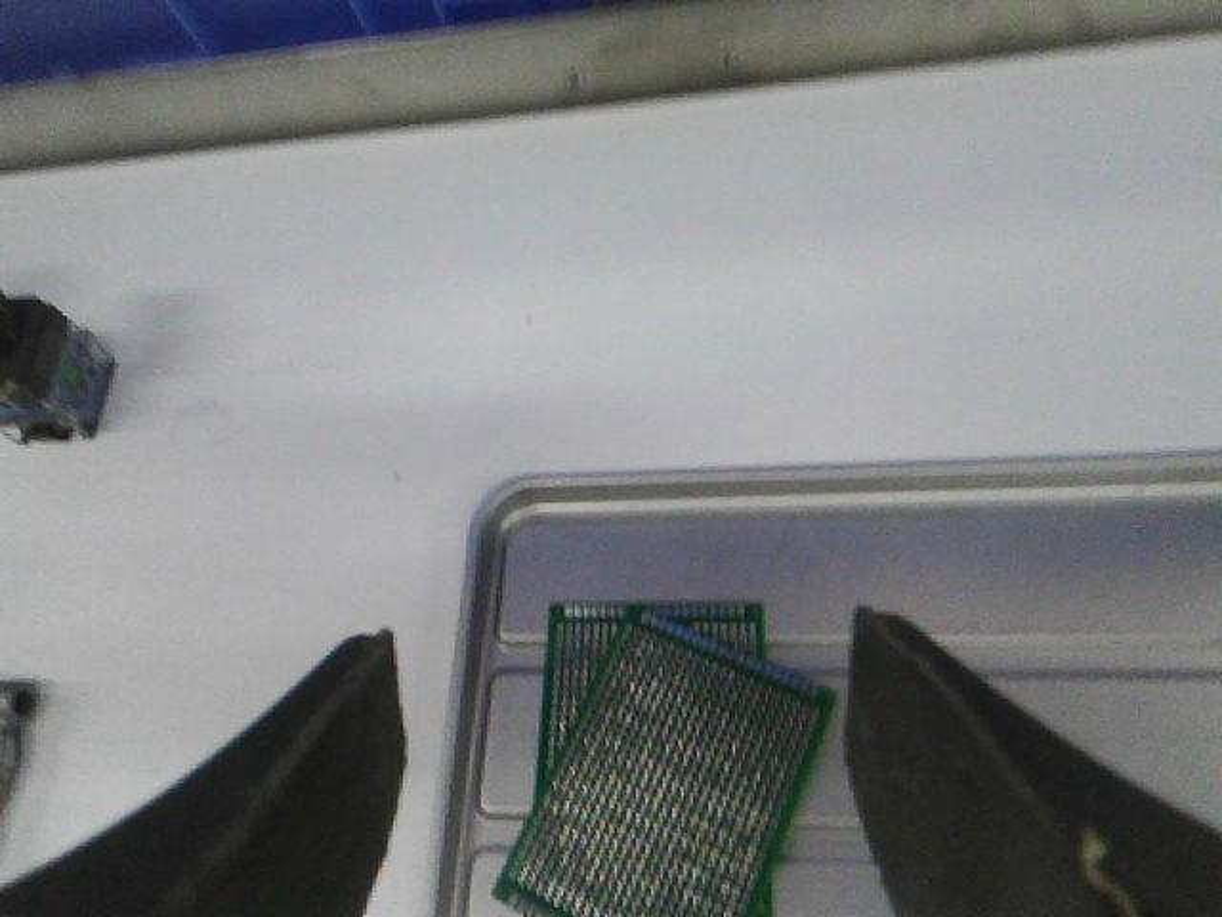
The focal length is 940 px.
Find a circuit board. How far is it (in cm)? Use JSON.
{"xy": [665, 791], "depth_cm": 23.9}
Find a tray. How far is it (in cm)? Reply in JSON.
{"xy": [764, 493], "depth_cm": 27.3}
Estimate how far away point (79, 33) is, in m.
0.354
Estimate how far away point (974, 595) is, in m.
0.251
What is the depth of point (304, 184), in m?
0.372
